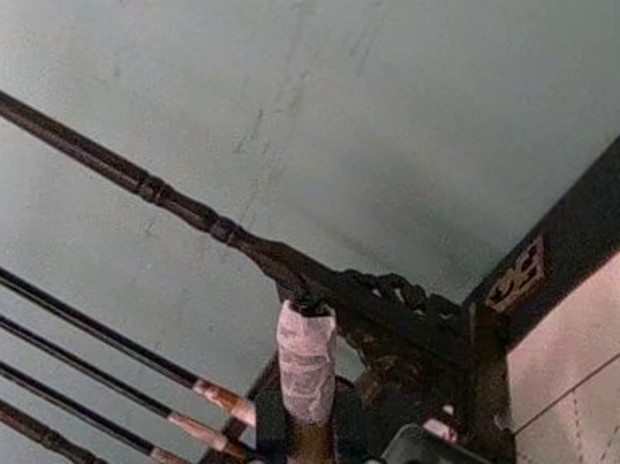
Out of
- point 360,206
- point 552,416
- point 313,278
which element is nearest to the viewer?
point 552,416

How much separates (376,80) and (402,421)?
0.22 meters

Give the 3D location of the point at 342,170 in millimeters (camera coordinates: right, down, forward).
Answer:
(21, -40, 414)

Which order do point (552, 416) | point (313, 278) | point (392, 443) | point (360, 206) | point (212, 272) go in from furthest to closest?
point (212, 272) → point (360, 206) → point (313, 278) → point (552, 416) → point (392, 443)

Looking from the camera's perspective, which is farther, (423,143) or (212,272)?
(212,272)

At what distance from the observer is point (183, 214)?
31.3 centimetres

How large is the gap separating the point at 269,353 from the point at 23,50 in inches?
11.73

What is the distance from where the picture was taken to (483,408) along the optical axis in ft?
0.99

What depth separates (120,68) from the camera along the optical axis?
1.328 feet

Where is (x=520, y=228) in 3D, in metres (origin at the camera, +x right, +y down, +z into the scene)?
(0.131, -0.002, 0.405)

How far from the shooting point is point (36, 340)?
0.39 meters

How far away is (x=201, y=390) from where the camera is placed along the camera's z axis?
36.5 centimetres

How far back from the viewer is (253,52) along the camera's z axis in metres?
0.38

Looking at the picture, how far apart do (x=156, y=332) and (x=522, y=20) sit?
0.38 metres

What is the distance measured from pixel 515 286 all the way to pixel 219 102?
211 millimetres

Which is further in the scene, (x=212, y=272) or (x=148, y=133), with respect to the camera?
(x=212, y=272)

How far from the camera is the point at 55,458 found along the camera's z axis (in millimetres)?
725

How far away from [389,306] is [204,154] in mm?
177

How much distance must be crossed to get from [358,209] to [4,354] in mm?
410

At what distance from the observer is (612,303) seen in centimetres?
27.6

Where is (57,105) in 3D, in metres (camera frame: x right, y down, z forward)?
(-0.176, -0.088, 0.433)

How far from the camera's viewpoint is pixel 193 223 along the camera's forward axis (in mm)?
314

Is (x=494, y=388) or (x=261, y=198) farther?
(x=261, y=198)
